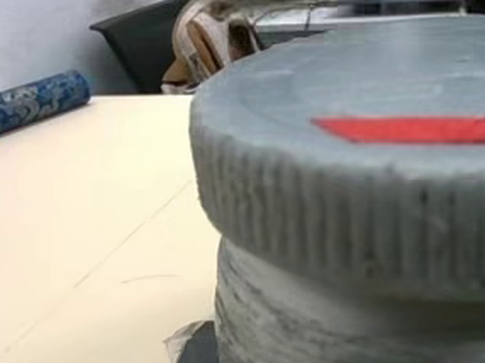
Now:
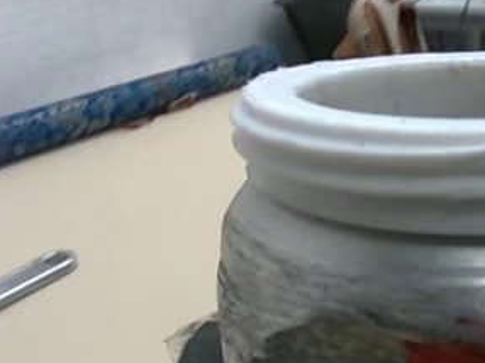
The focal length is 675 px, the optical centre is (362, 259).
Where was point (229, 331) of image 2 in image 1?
on the gripper
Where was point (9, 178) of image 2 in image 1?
out of view
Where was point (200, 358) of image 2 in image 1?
on the gripper
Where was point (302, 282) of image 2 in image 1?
moved
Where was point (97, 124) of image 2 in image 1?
out of view
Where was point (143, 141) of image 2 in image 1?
out of view
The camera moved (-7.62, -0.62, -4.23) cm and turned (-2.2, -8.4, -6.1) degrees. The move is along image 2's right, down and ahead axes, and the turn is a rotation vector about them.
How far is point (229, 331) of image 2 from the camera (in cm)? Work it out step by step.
Same point in image 1: it moves with the camera, so can't triangulate
Estimated depth ~ 6.5 cm
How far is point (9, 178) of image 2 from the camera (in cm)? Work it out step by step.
Same point in image 1: out of view, so can't triangulate
Estimated depth ~ 64.4 cm
